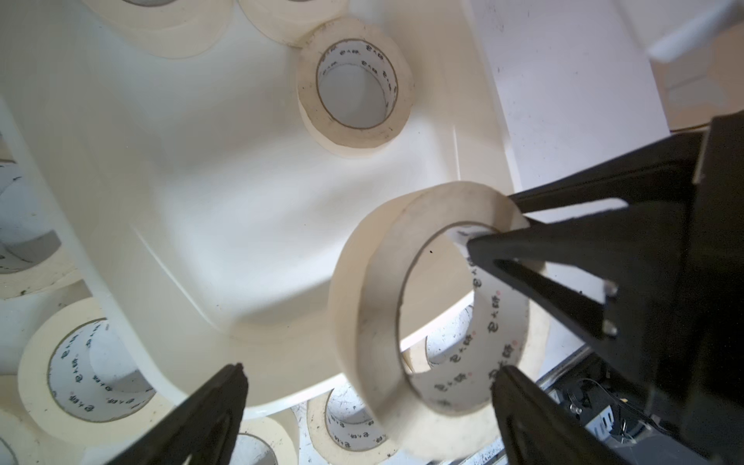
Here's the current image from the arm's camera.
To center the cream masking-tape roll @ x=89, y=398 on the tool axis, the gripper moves 24.2 cm to the left and 13.2 cm down.
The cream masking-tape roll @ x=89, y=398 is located 28.6 cm from the end effector's fingertips.
